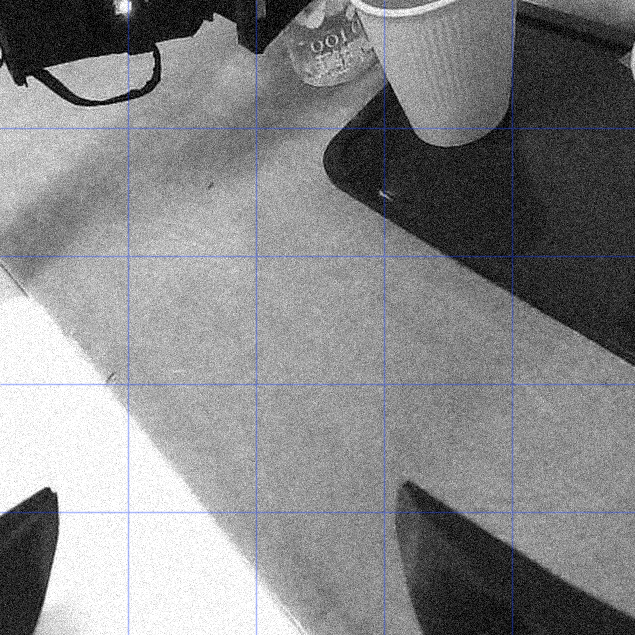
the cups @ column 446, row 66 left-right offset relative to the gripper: 4.4 inches to the right
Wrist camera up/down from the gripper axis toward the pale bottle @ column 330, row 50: up
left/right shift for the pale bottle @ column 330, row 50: 2.7 inches to the right
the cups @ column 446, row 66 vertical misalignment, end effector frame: 3.3 inches up
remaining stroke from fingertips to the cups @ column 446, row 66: 10.2 inches
